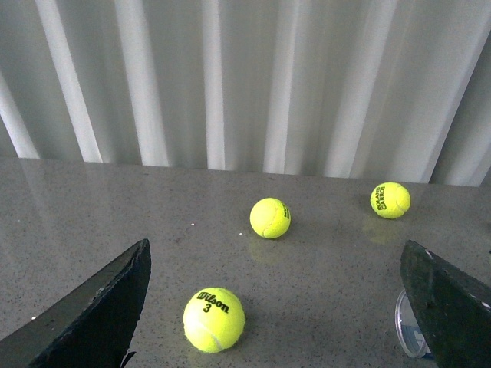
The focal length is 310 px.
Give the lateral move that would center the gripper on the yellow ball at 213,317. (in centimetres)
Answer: For the yellow ball at 213,317: 4.2 cm to the left.
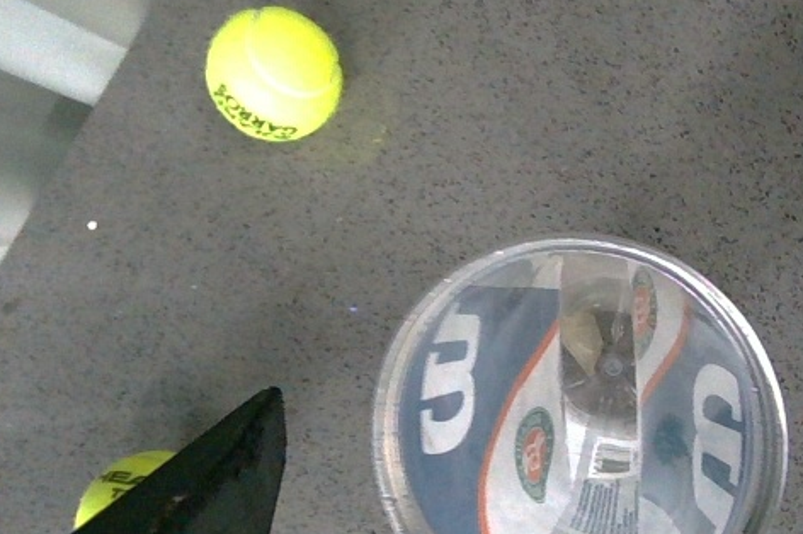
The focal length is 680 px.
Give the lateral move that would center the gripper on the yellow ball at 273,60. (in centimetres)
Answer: For the yellow ball at 273,60: 11.8 cm to the left.
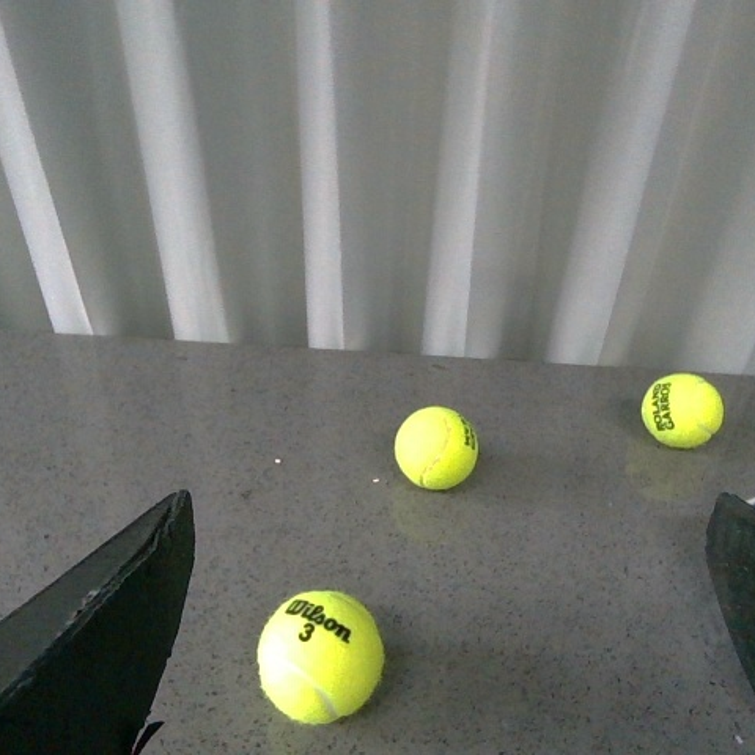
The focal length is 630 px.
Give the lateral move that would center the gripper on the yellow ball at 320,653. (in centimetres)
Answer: For the yellow ball at 320,653: 4.4 cm to the left.
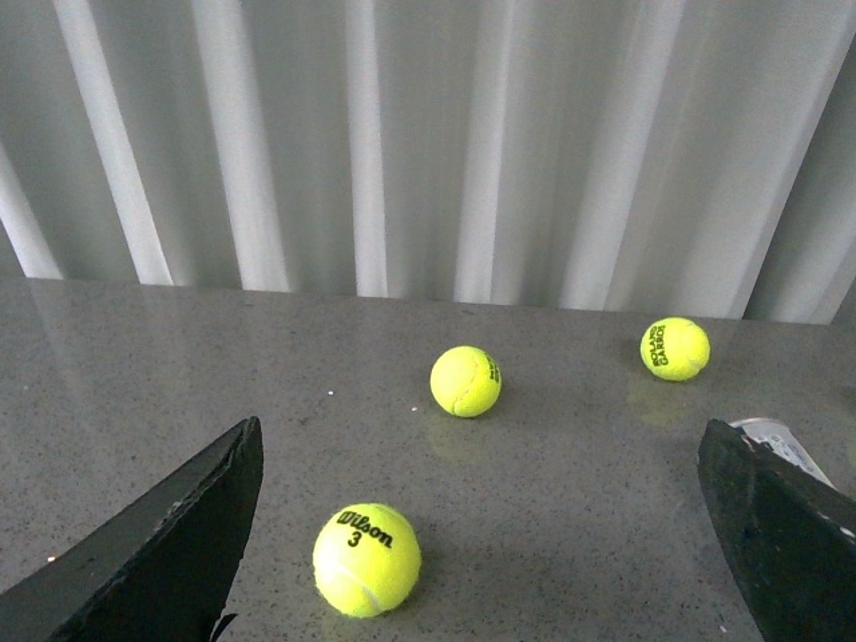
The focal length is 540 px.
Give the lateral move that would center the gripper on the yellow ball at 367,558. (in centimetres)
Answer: For the yellow ball at 367,558: 4.5 cm to the left.
